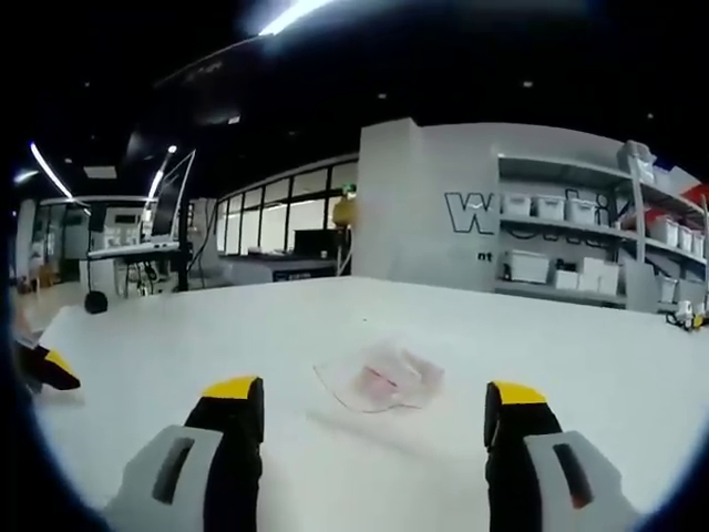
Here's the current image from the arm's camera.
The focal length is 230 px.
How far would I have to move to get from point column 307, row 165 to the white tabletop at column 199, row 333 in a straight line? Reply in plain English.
Close to 4.42 m.

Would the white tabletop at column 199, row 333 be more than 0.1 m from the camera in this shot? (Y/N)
Y

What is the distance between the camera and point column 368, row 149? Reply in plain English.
2.73 m from the camera.

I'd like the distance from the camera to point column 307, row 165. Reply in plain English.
Approximately 3.99 m.

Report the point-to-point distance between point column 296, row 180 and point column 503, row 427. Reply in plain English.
Around 4.86 m.

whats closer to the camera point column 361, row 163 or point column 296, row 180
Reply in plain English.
Closer: point column 361, row 163

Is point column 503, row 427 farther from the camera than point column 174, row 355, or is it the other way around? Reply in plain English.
I think point column 174, row 355.

